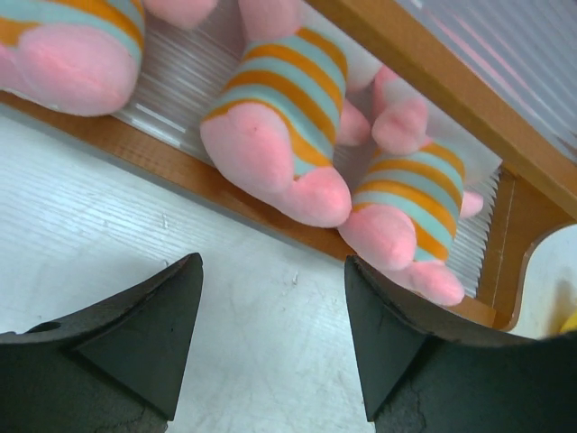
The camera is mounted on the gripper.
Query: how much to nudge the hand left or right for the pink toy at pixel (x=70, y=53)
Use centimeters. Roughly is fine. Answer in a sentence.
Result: The left-right offset of the pink toy at pixel (x=70, y=53) with respect to the end effector is 7cm to the left.
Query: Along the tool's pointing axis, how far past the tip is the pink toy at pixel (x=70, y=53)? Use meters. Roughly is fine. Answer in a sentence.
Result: The approach-axis offset between the TCP and the pink toy at pixel (x=70, y=53) is 0.04m.
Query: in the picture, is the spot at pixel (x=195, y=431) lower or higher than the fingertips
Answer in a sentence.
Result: In the picture, the spot at pixel (x=195, y=431) appears lower than the fingertips.
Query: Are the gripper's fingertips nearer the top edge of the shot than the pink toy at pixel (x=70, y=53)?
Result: No.
